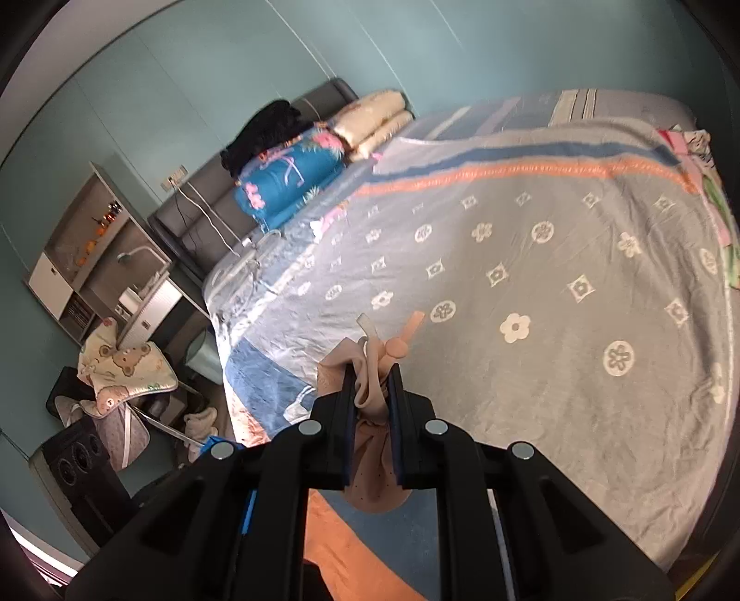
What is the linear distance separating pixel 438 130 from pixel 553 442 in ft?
4.71

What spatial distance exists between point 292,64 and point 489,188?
221.7 centimetres

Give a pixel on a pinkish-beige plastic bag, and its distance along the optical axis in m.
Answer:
(370, 384), 0.105 m

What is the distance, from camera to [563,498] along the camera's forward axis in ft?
0.15

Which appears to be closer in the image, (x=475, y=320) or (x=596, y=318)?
(x=596, y=318)

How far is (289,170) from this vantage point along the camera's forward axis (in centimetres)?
129.0

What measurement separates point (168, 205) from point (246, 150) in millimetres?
725

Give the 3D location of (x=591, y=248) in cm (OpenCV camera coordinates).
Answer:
(34.2, -8.1, 34.2)

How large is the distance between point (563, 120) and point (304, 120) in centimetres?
136.2

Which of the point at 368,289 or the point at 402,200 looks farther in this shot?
the point at 402,200

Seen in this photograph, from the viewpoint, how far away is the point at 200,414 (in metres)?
1.40

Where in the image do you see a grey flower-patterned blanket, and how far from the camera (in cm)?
(555, 259), 38.1 cm

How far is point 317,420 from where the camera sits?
0.281 feet

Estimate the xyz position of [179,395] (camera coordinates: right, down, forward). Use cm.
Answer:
(-129.5, 63.7, 150.6)

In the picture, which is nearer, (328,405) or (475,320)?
(328,405)

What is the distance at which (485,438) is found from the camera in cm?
29.2

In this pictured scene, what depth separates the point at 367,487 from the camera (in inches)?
4.12

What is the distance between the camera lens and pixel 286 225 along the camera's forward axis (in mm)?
1442

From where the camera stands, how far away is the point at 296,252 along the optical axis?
1.07 meters
